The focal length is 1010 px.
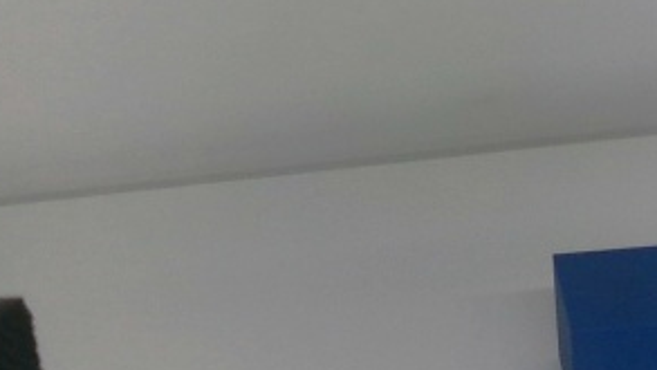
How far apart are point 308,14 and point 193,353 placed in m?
0.233

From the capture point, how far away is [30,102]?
0.642 meters

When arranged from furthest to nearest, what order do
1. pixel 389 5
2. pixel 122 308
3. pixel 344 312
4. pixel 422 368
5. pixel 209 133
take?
pixel 209 133 > pixel 389 5 > pixel 122 308 > pixel 344 312 > pixel 422 368

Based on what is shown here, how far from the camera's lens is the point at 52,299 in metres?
0.523

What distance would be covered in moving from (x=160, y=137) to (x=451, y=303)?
0.850ft

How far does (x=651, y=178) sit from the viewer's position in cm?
53.9

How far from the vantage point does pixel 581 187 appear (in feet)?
1.780

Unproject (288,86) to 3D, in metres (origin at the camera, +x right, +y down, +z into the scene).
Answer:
(-0.025, -0.061, 0.630)

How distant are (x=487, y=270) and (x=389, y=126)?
0.177 meters

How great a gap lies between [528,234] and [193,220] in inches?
7.35

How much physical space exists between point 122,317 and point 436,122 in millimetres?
239

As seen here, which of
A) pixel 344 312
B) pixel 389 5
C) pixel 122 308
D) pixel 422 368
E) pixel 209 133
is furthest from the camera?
pixel 209 133

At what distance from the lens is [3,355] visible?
0.113 metres

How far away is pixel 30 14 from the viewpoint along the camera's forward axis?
0.616 meters

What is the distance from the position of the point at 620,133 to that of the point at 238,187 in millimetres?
242

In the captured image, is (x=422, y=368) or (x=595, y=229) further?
(x=595, y=229)

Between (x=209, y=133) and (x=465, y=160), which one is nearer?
(x=465, y=160)

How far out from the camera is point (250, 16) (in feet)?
2.001

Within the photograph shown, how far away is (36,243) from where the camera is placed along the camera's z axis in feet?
1.892

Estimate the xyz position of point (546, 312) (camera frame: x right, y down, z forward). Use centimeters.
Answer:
(9.6, 5.7, 44.9)

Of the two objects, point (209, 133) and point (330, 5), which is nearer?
point (330, 5)

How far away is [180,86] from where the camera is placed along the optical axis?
2.077ft

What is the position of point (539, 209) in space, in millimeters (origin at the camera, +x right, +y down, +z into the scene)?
(110, 13, 527)
